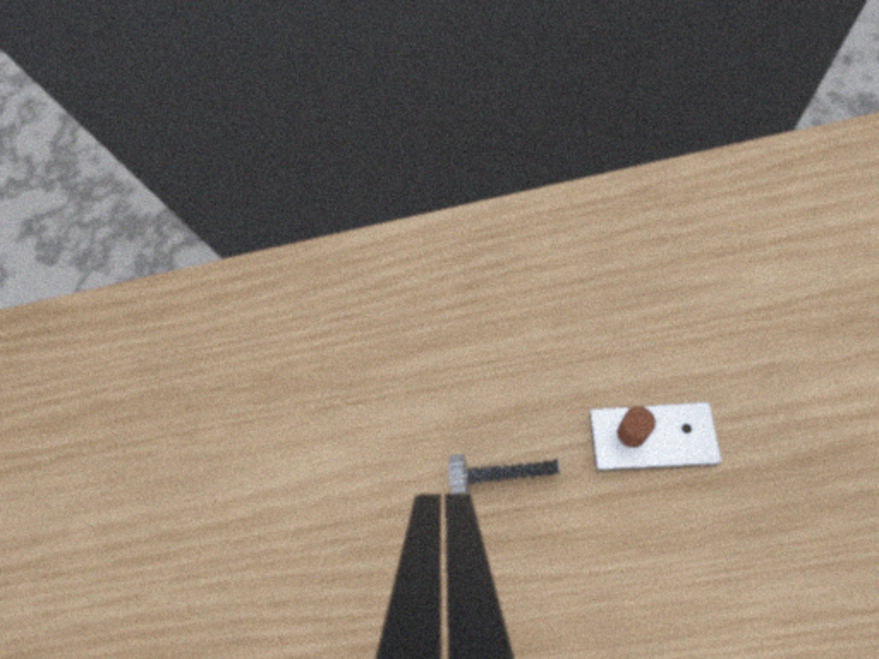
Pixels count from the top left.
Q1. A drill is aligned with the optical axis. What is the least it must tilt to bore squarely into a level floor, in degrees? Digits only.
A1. 24

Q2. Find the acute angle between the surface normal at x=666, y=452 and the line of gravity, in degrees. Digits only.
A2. 0

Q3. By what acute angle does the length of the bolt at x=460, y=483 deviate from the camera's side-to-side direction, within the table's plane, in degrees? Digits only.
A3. 4

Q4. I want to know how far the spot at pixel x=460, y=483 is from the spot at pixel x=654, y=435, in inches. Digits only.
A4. 4

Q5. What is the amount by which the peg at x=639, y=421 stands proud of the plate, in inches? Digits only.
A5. 1

